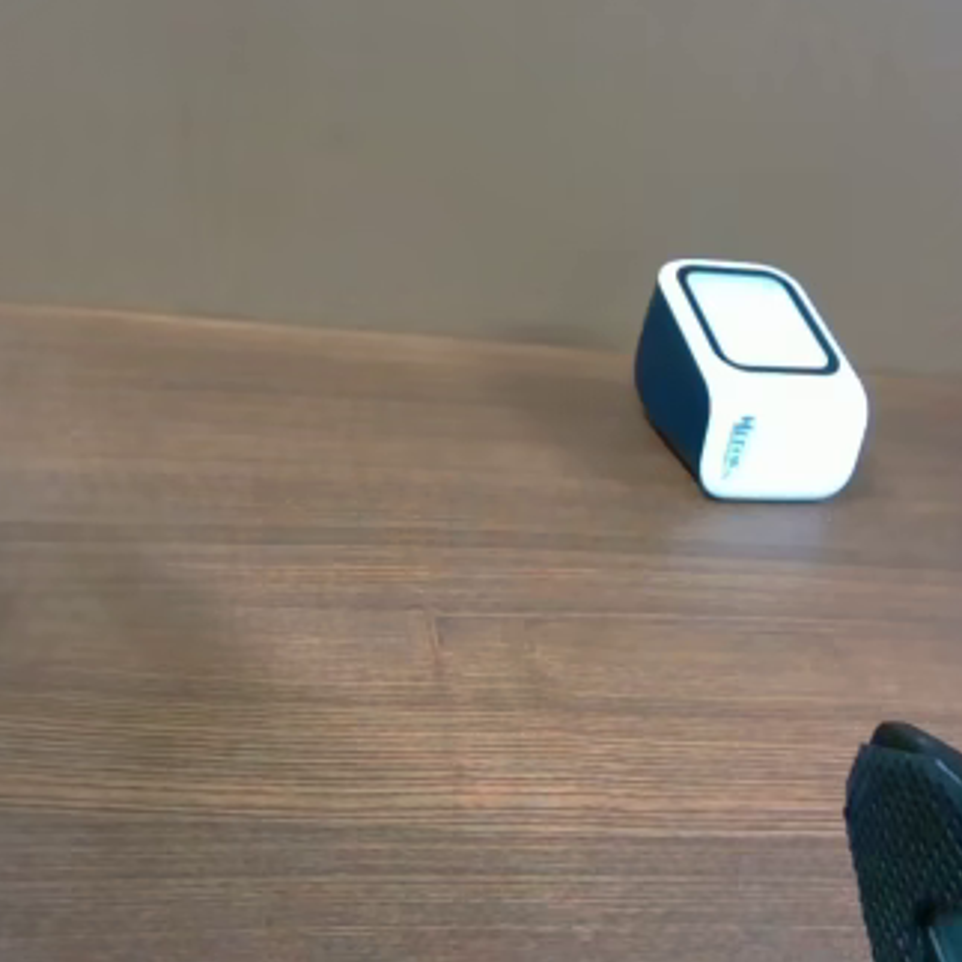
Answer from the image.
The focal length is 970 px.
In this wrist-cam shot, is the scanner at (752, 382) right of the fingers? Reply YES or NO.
YES

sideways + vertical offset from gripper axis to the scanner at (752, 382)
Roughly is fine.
right: 0.19 meters, down: 0.11 meters

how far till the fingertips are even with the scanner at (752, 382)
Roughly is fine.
0.37 meters

